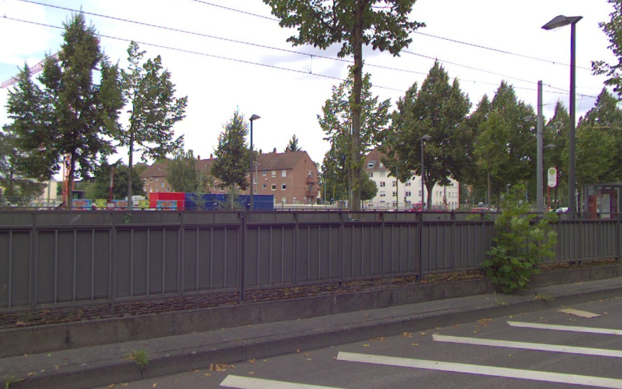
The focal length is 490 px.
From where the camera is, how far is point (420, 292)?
683 cm

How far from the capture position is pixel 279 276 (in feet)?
18.7

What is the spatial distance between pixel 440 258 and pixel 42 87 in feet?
80.7

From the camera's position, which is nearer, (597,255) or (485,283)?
(485,283)

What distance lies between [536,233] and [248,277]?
4.74 m

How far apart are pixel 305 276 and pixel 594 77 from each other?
12.4 meters

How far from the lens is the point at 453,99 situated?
41.7 m

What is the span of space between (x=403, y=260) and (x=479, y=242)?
1688mm

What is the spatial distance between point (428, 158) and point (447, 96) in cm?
528

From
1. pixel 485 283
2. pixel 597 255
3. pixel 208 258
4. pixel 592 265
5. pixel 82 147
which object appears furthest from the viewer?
pixel 82 147

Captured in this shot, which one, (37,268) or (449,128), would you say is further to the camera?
(449,128)

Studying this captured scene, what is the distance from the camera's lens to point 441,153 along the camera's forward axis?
42864 mm

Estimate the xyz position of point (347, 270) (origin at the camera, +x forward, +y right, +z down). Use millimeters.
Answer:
(6266, 445, 926)

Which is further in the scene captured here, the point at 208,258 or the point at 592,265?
the point at 592,265

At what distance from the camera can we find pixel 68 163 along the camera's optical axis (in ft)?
83.9

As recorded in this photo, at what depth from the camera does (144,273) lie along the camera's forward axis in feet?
15.1

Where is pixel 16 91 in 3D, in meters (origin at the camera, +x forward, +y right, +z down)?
(23.01, -14.87, -5.04)

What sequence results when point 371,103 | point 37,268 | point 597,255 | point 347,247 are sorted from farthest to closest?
point 371,103, point 597,255, point 347,247, point 37,268

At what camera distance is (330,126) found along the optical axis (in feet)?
71.1

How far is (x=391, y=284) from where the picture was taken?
6613mm

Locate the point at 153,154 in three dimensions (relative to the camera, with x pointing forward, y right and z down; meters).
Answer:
(16.47, -5.52, -1.33)

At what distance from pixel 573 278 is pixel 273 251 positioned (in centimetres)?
621

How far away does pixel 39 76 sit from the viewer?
25.3 m
